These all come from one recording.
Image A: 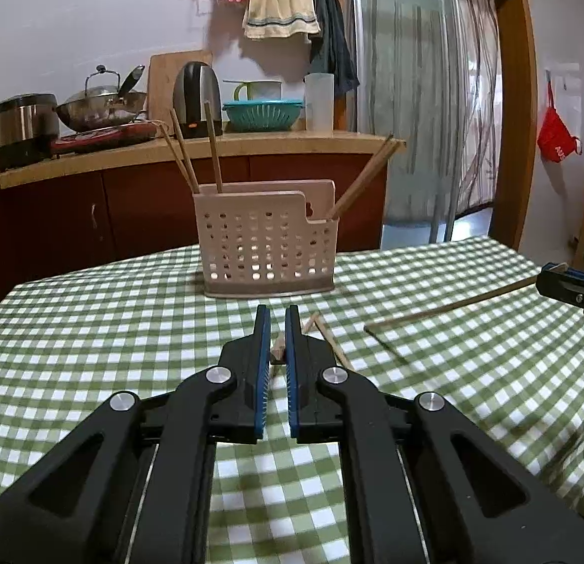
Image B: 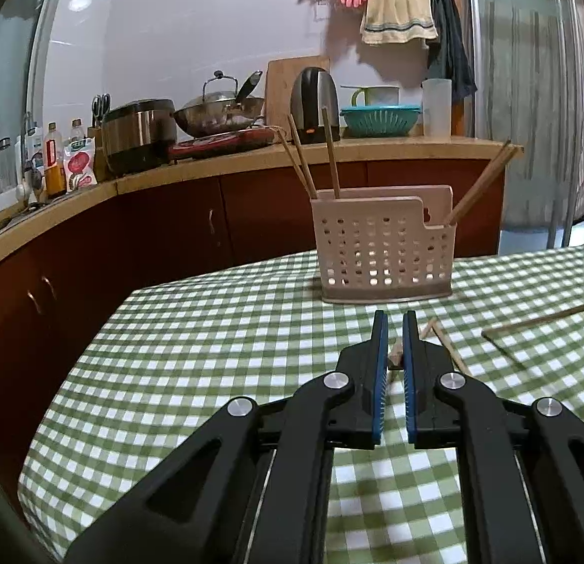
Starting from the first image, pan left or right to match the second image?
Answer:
left
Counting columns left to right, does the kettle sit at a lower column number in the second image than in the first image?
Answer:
no
